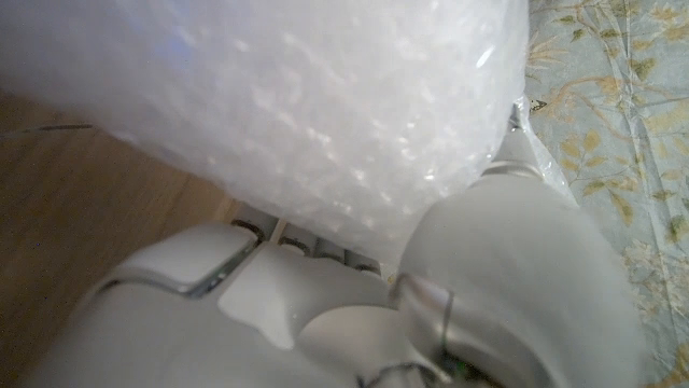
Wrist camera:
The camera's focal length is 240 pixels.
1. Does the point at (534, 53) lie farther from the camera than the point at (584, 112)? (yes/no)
Yes.
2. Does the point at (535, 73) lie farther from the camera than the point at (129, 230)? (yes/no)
Yes.
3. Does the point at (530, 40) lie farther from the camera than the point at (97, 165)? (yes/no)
Yes.
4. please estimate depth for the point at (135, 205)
17.1 centimeters.
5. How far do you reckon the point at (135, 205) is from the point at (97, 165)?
3.1 centimeters.
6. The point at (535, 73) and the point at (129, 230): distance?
70.0 centimeters.
